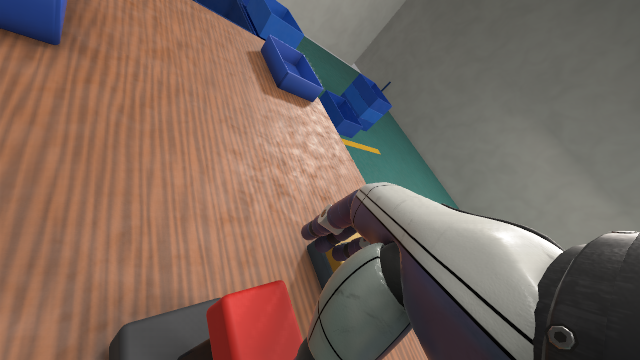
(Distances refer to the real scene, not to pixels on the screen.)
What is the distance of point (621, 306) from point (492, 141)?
5338 millimetres

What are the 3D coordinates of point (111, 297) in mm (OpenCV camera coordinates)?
(-262, 148, 305)

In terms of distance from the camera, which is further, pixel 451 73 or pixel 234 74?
pixel 451 73

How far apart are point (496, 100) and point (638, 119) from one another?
5.492ft

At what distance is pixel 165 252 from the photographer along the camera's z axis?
0.373m

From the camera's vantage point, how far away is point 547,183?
12.517ft

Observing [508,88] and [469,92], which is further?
[469,92]

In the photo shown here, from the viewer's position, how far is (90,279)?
0.303m

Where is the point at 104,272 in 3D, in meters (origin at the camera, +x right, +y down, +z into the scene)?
(-0.280, 0.120, 0.315)

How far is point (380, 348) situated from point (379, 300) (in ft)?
0.052

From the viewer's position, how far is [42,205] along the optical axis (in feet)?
1.035

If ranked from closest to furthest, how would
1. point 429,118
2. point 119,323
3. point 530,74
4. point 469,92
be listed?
1. point 119,323
2. point 530,74
3. point 469,92
4. point 429,118

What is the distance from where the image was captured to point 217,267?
1.340 feet

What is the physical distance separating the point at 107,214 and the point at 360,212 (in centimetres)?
41.0

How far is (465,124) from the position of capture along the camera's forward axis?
15.332ft

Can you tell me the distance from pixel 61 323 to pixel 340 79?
5004 mm

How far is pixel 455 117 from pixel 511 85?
0.962m

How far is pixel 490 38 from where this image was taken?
4484 millimetres

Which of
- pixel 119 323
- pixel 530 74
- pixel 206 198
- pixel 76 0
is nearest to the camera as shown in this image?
pixel 119 323

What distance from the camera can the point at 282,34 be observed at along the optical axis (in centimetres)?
248.0

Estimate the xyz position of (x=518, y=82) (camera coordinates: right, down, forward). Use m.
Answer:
(3.397, -1.668, 4.154)

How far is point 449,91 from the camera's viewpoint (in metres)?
4.916
